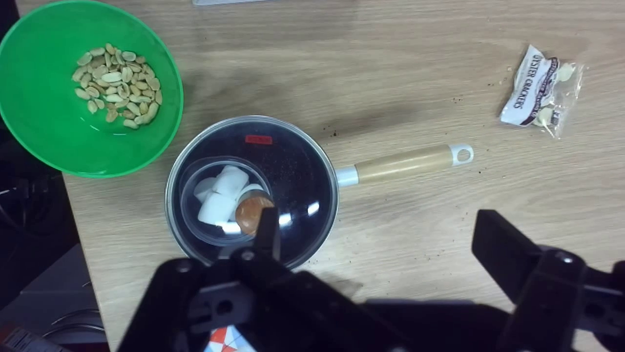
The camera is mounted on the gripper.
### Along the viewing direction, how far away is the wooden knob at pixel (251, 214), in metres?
0.289 metres

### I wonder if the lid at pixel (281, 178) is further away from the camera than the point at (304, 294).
yes

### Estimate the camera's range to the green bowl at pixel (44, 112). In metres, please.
0.343 metres

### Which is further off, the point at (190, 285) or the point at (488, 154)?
the point at (488, 154)

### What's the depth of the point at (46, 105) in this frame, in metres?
0.345 metres

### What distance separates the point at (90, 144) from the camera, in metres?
0.363 metres

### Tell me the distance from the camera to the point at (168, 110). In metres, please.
0.363 metres

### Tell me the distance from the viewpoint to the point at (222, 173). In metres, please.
0.353 metres

